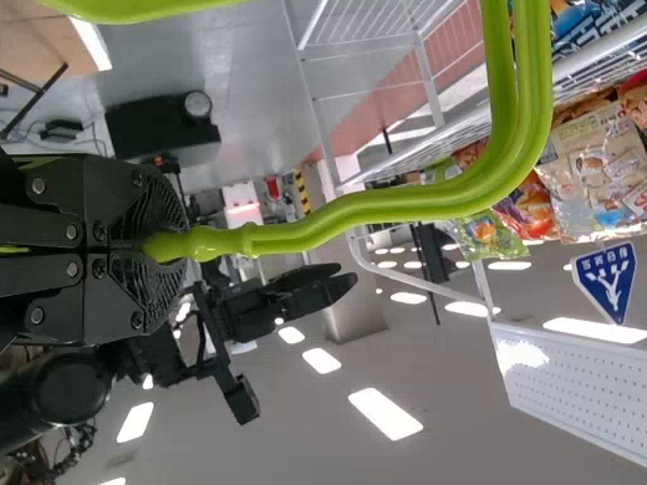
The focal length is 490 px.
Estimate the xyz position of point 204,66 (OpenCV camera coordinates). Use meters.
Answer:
(-0.639, -0.952, 2.682)

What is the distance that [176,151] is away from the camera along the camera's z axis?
9.481 ft

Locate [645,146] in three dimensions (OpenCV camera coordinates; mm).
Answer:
(354, -107, 517)

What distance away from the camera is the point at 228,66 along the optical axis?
9.100 feet

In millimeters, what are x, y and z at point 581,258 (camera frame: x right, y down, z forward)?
(1594, 96, 2924)

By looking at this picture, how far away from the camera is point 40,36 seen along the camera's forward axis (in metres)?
1.750

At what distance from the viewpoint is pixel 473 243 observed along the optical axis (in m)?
0.912

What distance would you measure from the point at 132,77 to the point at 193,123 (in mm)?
429

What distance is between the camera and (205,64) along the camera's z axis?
2.652m

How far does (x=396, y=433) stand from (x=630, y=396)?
3.374 metres

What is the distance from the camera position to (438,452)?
11.218 feet

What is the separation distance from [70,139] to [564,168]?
10.026 ft

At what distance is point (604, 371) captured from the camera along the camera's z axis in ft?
2.390

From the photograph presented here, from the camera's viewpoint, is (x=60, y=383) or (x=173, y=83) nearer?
(x=60, y=383)

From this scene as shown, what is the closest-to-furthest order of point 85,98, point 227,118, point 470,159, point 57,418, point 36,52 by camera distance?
point 57,418
point 470,159
point 36,52
point 85,98
point 227,118

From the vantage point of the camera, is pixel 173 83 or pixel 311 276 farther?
pixel 173 83

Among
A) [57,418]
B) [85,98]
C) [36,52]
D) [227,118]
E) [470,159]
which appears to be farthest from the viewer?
[227,118]

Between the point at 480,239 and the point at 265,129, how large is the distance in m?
3.824

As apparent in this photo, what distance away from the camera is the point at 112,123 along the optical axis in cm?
277.6

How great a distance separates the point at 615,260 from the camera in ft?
9.591

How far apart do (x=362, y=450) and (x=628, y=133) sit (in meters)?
3.620

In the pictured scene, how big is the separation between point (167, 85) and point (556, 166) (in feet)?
8.562
